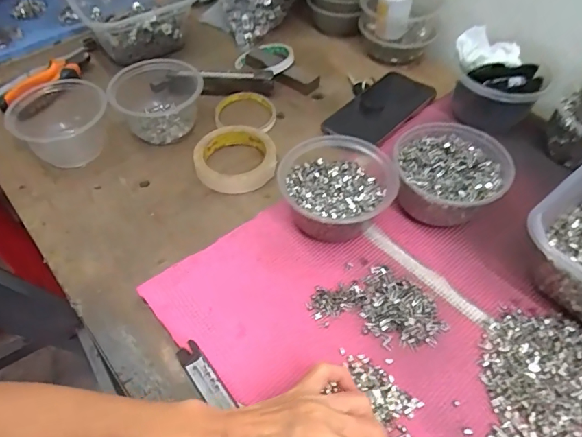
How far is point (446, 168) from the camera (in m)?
0.44
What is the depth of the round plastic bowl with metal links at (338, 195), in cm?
45.9
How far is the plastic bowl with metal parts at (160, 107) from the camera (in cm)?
56.9
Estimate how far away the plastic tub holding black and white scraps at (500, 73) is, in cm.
53.2
